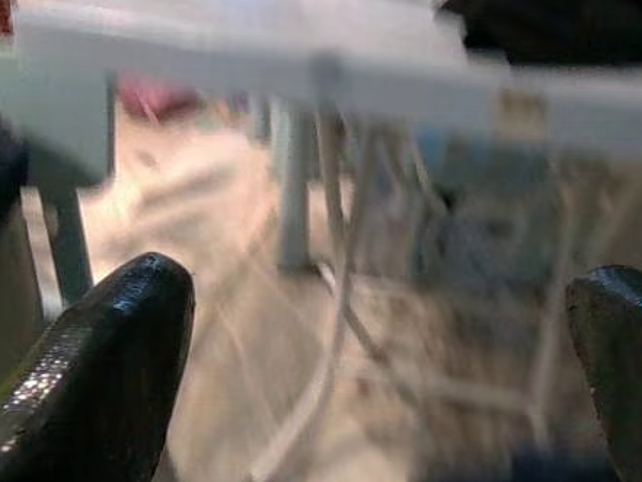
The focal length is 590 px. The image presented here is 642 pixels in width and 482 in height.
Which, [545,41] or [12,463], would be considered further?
[545,41]

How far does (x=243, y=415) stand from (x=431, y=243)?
0.465 m

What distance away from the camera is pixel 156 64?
1.483 feet

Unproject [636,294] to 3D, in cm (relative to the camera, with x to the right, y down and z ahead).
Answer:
(4.6, 0.8, 8.4)

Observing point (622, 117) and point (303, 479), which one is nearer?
point (622, 117)

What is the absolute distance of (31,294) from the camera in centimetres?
71.2

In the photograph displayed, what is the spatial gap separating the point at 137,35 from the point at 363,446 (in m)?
0.796

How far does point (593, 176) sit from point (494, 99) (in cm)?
53.8

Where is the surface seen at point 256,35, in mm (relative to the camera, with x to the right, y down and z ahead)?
(-47, -152, 438)

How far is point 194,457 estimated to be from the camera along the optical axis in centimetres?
99.7

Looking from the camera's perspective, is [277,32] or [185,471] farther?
[185,471]

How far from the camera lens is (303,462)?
38.98 inches

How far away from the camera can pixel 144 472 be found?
0.265 ft

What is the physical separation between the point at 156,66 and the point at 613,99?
330mm

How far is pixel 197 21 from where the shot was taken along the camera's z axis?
1.518 feet

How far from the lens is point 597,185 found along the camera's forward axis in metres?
0.866

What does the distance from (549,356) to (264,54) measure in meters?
0.691

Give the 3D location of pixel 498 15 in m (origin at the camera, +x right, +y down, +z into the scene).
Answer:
(0.129, -0.164, 0.424)

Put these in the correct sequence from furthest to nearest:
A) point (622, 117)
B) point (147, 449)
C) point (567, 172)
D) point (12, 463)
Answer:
point (567, 172)
point (622, 117)
point (147, 449)
point (12, 463)

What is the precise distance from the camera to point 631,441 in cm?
8.2

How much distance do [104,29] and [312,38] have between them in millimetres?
160

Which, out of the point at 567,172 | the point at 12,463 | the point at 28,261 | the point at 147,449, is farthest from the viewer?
the point at 567,172

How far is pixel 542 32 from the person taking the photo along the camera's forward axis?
0.409 metres
